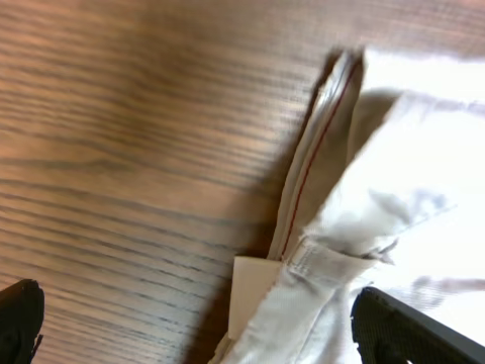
Determine how far the end effector tips are from the cloth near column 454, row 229. Tell me briefly. roughly 4.6 in
